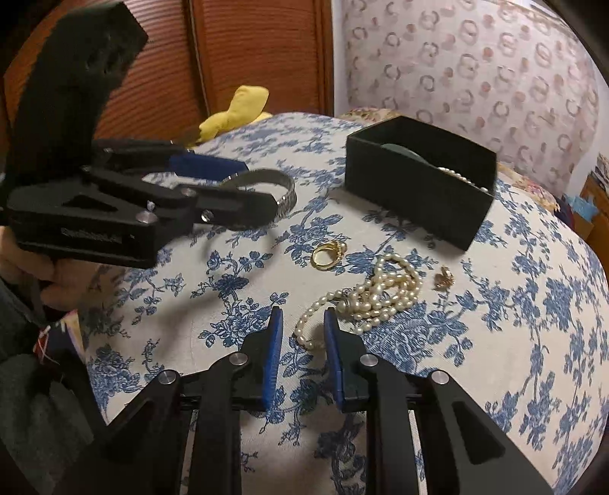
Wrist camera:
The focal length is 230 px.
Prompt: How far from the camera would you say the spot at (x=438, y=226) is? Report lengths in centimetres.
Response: 16.6 centimetres

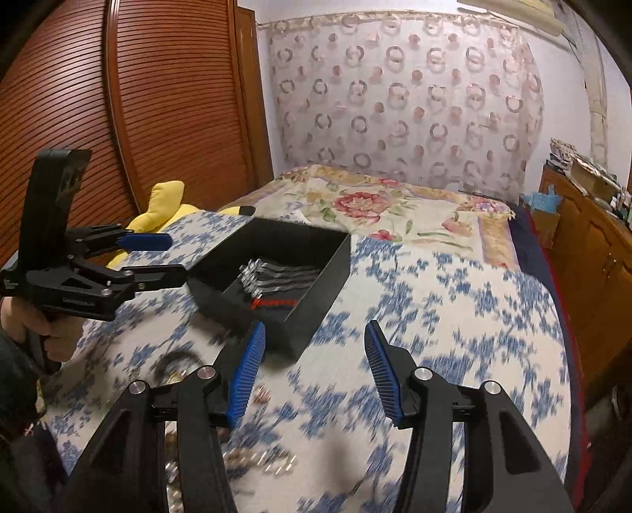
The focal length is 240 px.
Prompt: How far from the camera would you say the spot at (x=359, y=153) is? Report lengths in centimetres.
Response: 190.1 centimetres

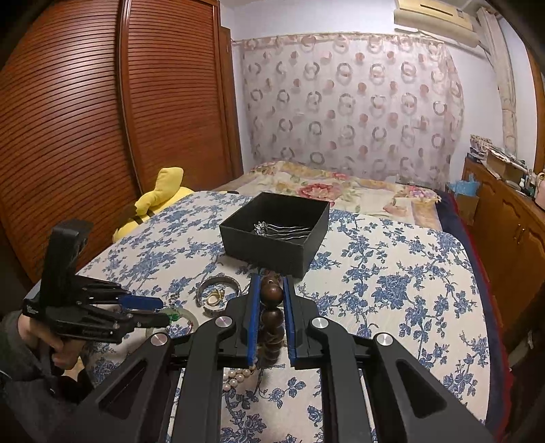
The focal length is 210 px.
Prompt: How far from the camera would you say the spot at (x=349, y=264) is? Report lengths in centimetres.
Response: 28.7 centimetres

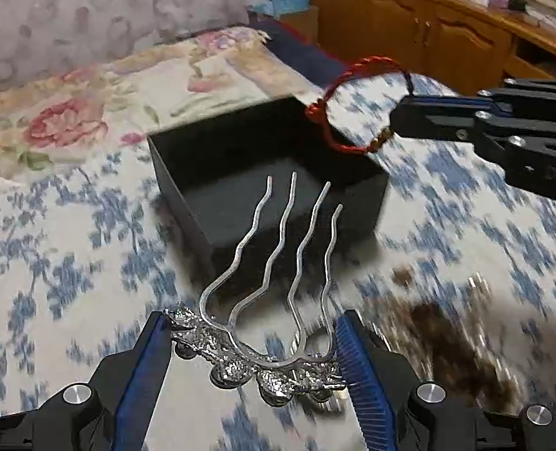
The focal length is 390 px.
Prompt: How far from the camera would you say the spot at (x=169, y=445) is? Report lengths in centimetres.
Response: 17.4 centimetres

